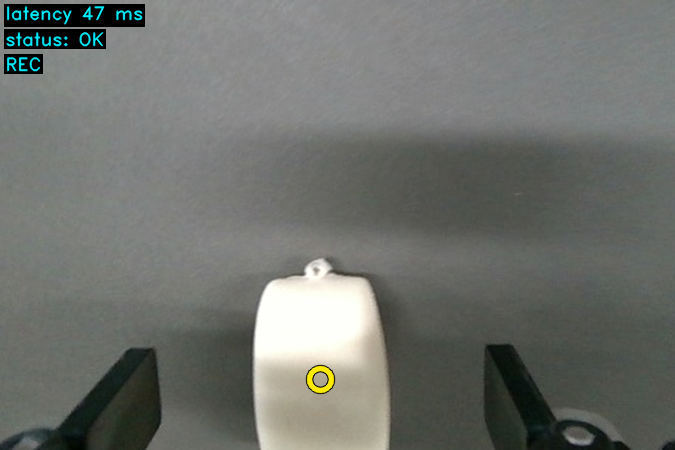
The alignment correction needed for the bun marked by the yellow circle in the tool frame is 0.0 cm to the left and 0.6 cm up.
